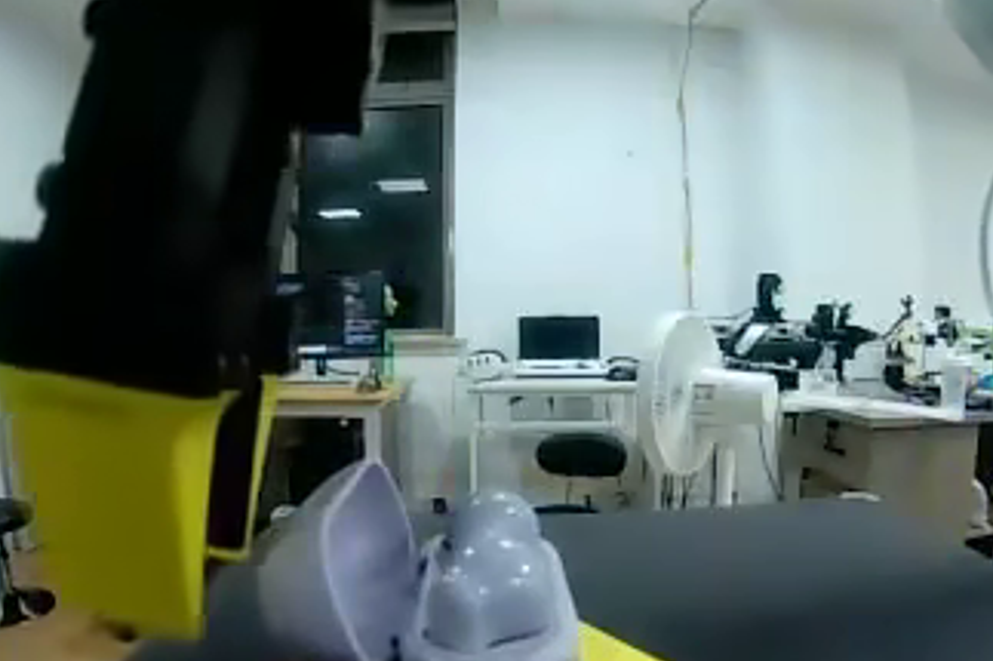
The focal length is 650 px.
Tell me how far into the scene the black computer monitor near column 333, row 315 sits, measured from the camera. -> Roughly 237.1 cm
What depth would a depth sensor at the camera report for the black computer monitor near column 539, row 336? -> Roughly 253.0 cm
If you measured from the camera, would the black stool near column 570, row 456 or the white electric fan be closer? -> The white electric fan
